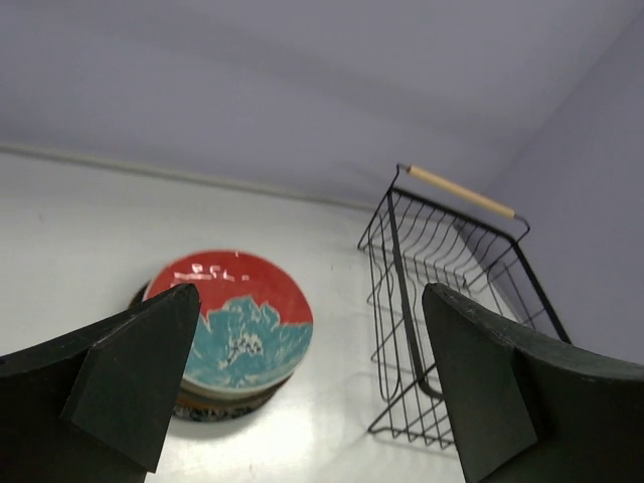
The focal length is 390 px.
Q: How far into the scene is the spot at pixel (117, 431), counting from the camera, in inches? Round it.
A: 4 inches
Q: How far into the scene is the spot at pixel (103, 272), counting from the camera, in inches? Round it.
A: 21 inches
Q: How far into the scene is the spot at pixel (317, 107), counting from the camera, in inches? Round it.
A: 29 inches
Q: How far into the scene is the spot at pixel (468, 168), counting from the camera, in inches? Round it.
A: 39 inches
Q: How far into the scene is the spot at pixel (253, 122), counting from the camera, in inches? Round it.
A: 29 inches
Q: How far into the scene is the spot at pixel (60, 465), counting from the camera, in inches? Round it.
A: 3 inches
